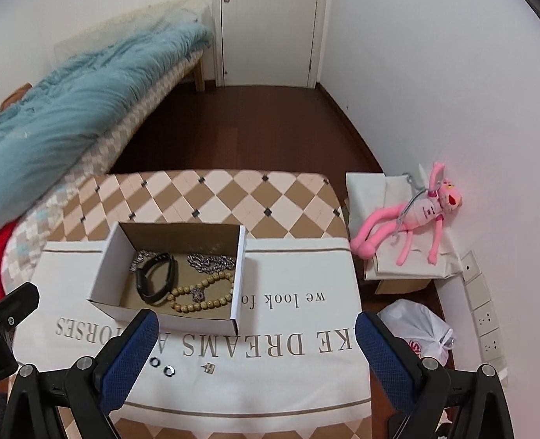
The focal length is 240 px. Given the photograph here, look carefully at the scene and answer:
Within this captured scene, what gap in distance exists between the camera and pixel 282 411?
0.694 ft

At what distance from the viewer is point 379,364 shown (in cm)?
7.7

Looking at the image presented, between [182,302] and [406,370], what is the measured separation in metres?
0.289

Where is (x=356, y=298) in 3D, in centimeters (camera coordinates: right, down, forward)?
(12.4, 10.9, 31.5)

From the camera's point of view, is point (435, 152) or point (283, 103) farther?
point (283, 103)

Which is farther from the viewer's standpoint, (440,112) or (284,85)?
(284,85)

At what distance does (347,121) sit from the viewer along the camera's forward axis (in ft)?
4.977

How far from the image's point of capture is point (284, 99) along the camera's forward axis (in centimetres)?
183.6

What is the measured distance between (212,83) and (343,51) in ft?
4.017

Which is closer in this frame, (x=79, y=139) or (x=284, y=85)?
(x=79, y=139)

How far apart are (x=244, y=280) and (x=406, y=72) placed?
1.083m

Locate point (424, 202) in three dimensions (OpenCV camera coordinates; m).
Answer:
(0.512, -0.069, 0.681)

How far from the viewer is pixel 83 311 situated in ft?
0.853

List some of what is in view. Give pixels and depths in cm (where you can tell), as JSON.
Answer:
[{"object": "tiny charm", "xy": [209, 368], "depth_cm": 24.1}, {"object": "black band", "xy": [152, 280]}, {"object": "box", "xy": [109, 268], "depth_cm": 26.0}, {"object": "white cloth", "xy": [297, 384], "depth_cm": 23.5}]

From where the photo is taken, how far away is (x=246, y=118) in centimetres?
156.5

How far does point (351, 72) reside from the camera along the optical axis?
1343mm

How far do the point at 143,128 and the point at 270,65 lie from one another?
125.4 centimetres

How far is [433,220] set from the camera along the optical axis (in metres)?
0.685
